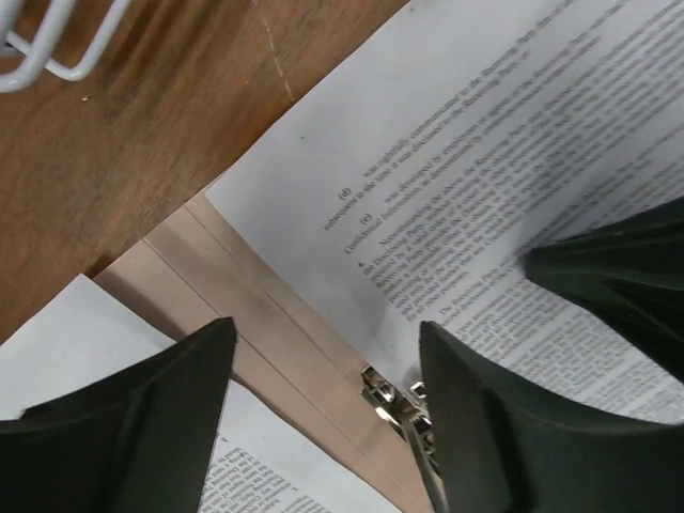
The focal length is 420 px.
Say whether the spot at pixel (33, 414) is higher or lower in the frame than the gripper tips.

The spot at pixel (33, 414) is lower in the frame.

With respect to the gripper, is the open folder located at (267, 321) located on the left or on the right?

Pretty sure it's left.

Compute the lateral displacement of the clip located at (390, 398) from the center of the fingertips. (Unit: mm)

It's 28 mm to the right.

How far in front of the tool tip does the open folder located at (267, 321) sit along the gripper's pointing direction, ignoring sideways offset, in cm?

The open folder located at (267, 321) is 1.6 cm ahead.

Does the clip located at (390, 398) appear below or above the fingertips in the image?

In the image, the clip located at (390, 398) is below the fingertips.

